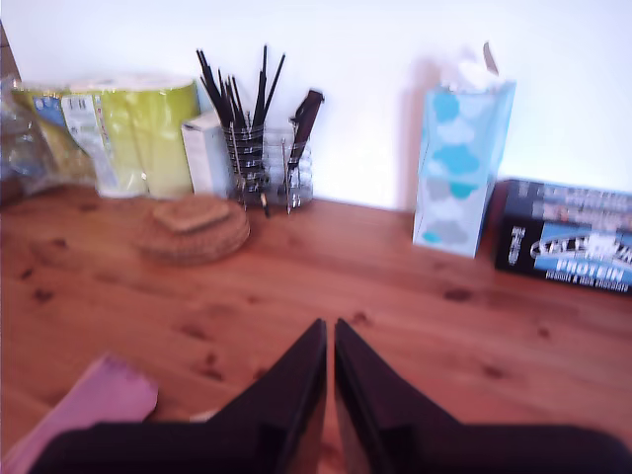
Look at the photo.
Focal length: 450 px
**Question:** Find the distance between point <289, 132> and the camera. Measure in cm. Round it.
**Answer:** 80 cm

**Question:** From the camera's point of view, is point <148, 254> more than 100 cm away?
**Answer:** no

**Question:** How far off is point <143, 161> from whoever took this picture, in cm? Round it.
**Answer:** 85 cm

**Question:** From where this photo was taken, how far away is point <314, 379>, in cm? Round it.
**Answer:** 10 cm

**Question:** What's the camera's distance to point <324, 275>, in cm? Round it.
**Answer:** 65 cm

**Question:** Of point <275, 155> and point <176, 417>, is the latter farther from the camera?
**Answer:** no

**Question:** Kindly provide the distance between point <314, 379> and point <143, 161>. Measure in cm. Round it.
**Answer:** 84 cm

